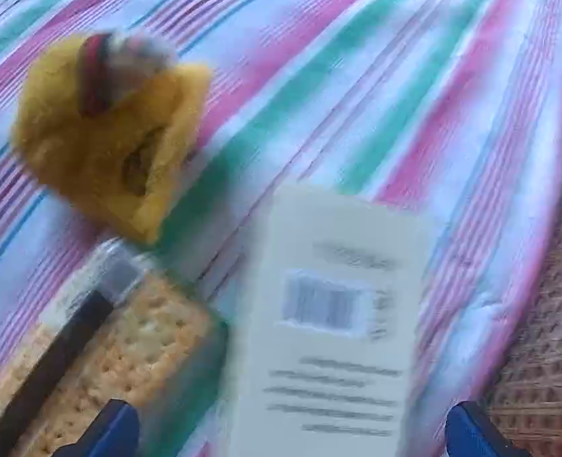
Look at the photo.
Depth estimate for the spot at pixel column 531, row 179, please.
27.2 cm
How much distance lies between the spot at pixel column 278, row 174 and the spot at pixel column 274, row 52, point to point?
8.2 cm
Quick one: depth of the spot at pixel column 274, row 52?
23.4 cm
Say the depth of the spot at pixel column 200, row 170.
20.6 cm
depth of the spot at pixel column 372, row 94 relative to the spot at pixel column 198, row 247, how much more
4.8 cm
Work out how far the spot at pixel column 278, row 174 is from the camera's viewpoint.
21.6 cm
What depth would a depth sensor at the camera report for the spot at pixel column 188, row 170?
20.4 cm
